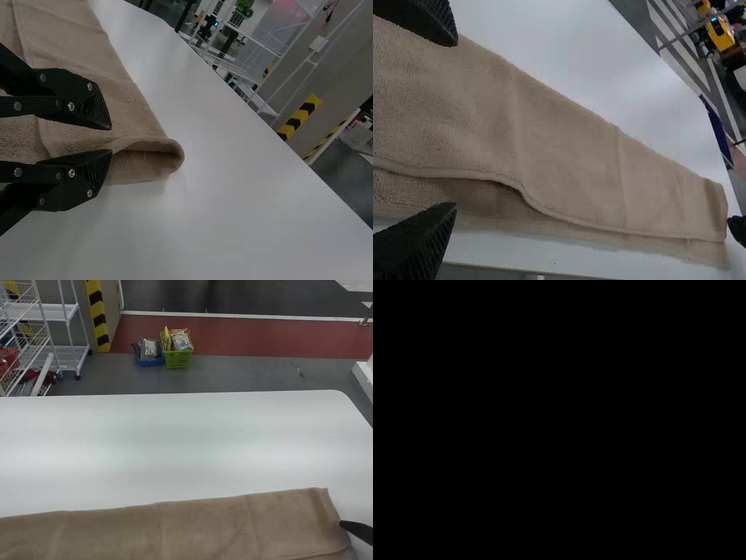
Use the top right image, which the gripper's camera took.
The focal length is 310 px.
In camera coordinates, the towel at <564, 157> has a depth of 35.6 cm.
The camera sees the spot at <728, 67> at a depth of 736.4 cm.
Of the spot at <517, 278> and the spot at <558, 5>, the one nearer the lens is the spot at <558, 5>.
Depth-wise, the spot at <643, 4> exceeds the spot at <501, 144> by 423.9 cm.
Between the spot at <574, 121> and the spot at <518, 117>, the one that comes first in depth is the spot at <518, 117>.
